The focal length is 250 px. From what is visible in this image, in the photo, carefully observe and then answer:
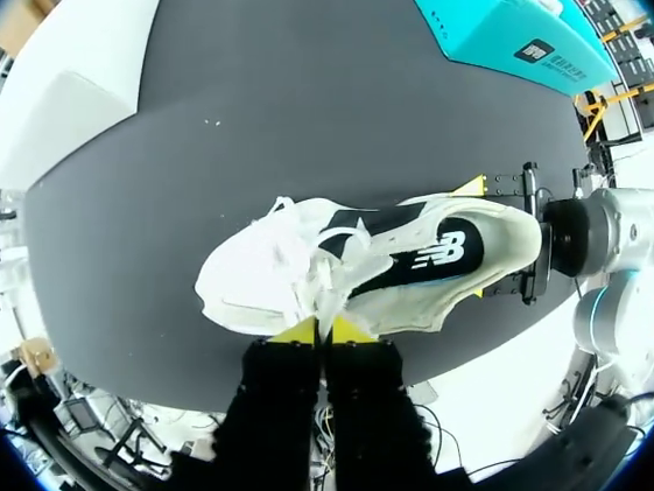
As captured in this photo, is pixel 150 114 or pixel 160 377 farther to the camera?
pixel 160 377

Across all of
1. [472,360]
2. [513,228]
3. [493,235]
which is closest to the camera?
[513,228]

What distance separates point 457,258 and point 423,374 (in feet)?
0.542

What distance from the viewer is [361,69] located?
22.2 centimetres

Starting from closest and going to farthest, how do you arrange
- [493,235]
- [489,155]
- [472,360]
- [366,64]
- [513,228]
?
[513,228]
[493,235]
[366,64]
[489,155]
[472,360]

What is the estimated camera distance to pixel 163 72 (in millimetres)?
199

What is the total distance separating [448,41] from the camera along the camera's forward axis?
0.201 metres

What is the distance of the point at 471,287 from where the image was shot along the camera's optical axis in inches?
7.10

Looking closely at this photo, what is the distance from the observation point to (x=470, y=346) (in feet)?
0.889

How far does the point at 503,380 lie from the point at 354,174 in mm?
1922

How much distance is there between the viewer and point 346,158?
232 mm

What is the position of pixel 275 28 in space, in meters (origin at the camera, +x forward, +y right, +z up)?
(0.207, -0.061, 0.262)

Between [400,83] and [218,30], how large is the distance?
0.242 meters

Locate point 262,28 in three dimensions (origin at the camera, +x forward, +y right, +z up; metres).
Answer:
(0.205, -0.077, 0.264)

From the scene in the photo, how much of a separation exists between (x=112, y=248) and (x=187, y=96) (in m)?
0.207

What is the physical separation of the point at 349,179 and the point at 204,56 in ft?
0.774

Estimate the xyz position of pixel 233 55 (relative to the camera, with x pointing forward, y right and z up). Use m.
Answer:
(0.207, -0.108, 0.220)

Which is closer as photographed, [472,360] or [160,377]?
[160,377]

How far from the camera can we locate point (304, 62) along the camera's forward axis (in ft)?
0.708

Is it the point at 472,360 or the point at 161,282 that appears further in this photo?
the point at 472,360

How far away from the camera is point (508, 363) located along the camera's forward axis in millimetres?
1218

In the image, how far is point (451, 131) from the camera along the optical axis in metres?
0.238

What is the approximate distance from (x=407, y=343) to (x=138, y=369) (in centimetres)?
36.2
